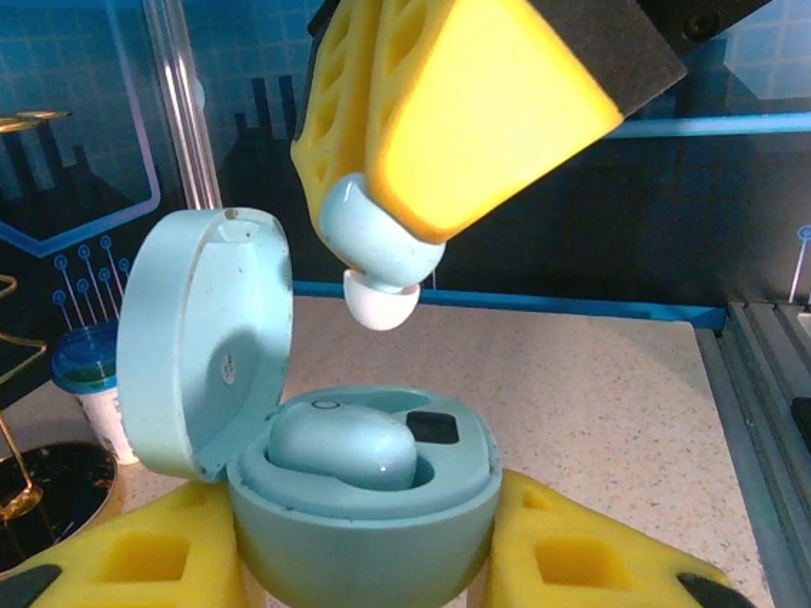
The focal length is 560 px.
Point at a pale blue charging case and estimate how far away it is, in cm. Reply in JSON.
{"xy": [343, 551], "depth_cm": 6.4}
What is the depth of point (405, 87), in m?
0.080
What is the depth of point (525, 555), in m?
0.063
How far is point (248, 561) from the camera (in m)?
0.073
